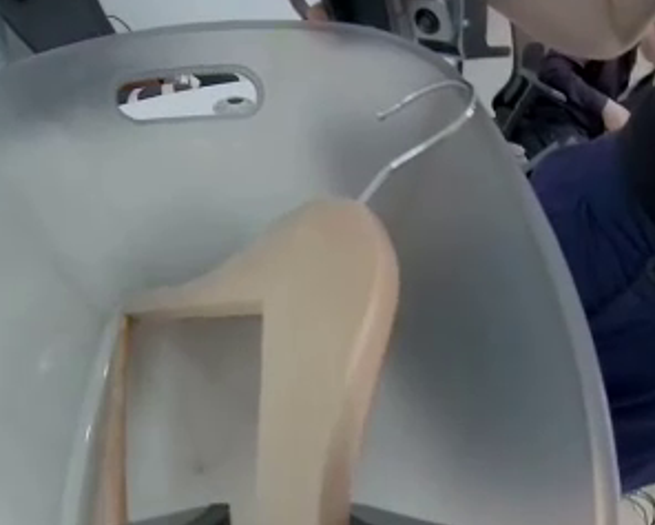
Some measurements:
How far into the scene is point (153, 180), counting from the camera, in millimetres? approx. 219 mm
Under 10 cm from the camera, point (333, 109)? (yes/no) no
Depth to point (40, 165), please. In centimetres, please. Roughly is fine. approx. 18 cm
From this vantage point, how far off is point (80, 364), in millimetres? approx. 241 mm
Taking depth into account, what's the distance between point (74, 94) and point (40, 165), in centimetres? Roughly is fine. approx. 6 cm
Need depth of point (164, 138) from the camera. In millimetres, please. approx. 199 mm
